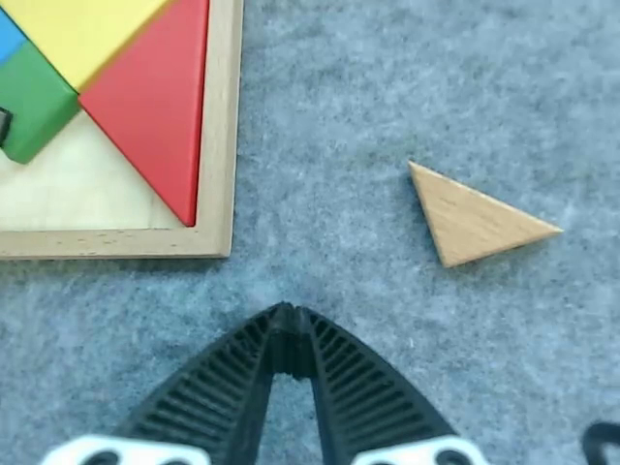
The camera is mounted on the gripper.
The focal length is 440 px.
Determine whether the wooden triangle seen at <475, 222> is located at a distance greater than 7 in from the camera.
no
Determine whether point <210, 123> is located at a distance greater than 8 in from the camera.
no
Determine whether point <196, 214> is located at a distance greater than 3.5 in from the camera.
yes
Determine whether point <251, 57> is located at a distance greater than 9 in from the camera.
no
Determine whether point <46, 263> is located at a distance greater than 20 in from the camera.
no
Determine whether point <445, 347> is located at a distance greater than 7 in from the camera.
no
